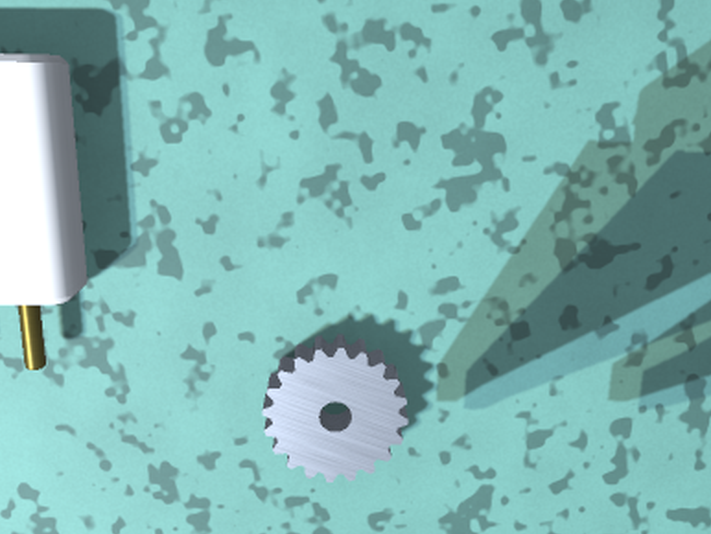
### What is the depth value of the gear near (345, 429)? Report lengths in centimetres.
Estimated at 17.5 centimetres.

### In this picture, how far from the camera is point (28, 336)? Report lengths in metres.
It's 0.166 metres away.

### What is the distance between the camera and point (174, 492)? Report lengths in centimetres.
About 18.8 centimetres.

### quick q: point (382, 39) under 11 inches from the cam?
Yes.

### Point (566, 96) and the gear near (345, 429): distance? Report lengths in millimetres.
About 85 millimetres.

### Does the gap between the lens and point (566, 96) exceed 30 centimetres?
No.

